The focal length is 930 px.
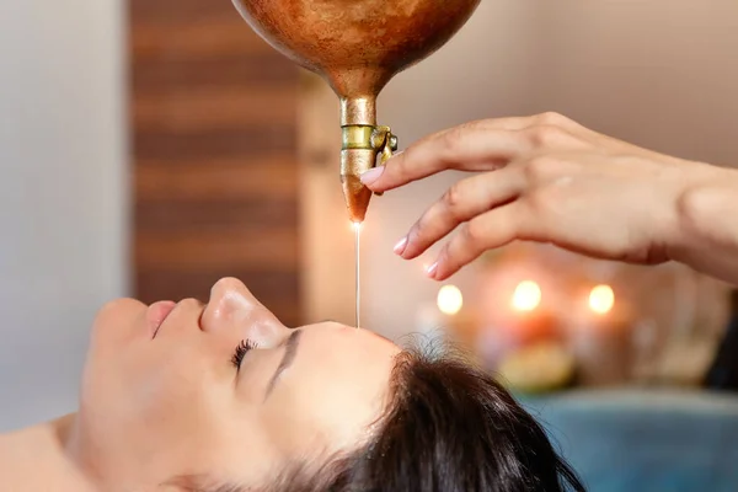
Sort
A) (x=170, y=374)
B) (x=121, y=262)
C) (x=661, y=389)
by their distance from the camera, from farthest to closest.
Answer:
(x=121, y=262) → (x=661, y=389) → (x=170, y=374)

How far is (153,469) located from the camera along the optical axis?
990mm

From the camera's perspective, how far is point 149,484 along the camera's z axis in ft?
3.26

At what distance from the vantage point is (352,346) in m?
1.03

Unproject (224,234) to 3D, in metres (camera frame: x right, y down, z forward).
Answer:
(-0.44, -0.04, 2.79)

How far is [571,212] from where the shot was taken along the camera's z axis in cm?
79

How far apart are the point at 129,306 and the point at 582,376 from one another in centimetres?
166

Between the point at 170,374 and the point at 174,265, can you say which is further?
the point at 174,265

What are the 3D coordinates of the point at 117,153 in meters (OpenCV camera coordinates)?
(-0.78, -0.29, 2.85)

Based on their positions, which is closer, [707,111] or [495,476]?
[495,476]

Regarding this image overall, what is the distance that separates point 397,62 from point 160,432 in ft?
1.57

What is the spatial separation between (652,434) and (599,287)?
1019 mm

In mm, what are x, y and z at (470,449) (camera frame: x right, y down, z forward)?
(111, 223, 1016)

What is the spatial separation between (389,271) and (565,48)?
0.92 metres

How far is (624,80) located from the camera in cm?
293

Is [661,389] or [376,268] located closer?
[661,389]

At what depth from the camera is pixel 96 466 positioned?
3.36 feet

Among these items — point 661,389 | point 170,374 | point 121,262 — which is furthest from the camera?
point 121,262

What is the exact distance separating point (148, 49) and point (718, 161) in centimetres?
179

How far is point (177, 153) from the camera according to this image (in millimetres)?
2791

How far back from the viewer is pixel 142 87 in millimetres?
2789

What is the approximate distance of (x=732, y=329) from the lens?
252 centimetres

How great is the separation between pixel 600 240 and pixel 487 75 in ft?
7.59
